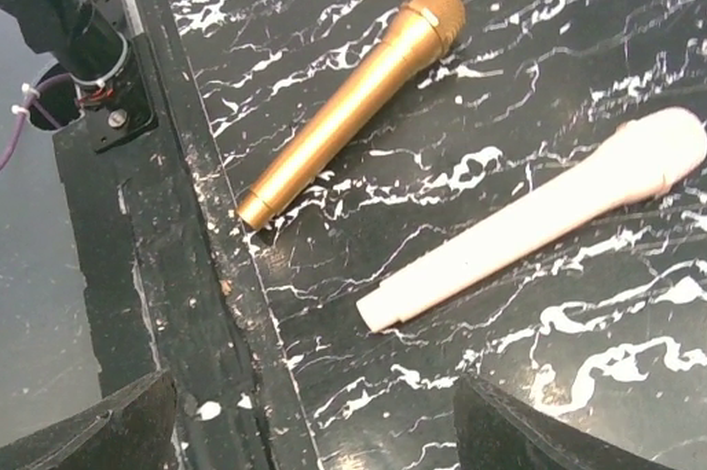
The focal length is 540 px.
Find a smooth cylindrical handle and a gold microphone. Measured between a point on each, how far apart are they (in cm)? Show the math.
Smooth cylindrical handle: pixel (654, 150), depth ~ 32.0 cm
Gold microphone: pixel (424, 29), depth ~ 39.8 cm
Offset across the image ~ 16.7 cm
Depth offset = 39.8 - 32.0 = 7.8 cm
Straight-line distance = sqrt(offset across the image**2 + depth offset**2) = sqrt(16.7**2 + 7.8**2) = 18.4 cm
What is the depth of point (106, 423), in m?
0.102
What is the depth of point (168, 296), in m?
0.445
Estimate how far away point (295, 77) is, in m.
0.472
